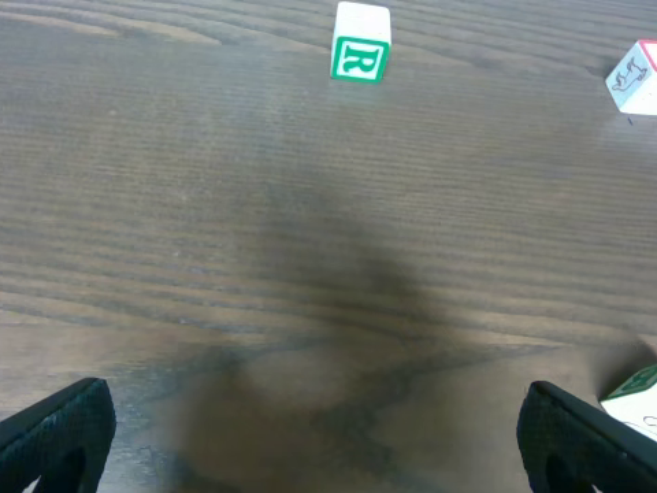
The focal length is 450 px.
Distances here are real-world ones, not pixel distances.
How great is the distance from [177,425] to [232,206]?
0.100m

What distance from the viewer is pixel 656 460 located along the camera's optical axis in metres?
0.063

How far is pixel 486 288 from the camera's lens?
0.209 metres

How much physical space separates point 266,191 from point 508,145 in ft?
0.463

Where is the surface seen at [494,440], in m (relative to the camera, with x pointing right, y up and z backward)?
(0.065, -0.076, -0.177)

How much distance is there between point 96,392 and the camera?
89 mm

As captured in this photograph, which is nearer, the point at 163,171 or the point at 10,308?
the point at 10,308

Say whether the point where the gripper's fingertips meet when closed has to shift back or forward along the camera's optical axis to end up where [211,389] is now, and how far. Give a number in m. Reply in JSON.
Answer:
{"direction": "forward", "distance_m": 0.077}

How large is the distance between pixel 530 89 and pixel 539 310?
151mm

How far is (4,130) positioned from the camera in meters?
0.218

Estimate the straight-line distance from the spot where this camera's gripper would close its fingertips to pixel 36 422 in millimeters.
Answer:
50

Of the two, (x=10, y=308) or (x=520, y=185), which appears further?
(x=520, y=185)

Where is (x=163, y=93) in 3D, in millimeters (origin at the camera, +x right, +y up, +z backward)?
(-92, 85, -243)

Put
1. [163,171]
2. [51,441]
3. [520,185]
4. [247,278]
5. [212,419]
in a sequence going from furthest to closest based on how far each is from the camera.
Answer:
1. [520,185]
2. [163,171]
3. [247,278]
4. [212,419]
5. [51,441]

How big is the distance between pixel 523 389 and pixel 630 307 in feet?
0.241

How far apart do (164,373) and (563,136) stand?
9.85 inches

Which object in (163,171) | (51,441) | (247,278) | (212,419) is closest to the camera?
(51,441)

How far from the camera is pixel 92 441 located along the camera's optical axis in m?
0.088

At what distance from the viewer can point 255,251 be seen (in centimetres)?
20.3

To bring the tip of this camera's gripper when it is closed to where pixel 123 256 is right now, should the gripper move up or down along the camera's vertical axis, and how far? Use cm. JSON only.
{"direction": "up", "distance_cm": 2.9}

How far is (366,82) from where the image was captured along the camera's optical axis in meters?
0.266

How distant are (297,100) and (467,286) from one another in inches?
5.43

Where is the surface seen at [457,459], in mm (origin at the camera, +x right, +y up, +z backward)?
(50, -82, -171)

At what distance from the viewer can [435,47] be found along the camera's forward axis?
0.954 ft

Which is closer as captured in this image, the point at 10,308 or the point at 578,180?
the point at 10,308

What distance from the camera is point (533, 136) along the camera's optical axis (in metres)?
0.262

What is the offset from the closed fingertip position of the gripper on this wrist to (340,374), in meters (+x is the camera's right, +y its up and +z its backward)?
(0.009, -0.018, -0.086)
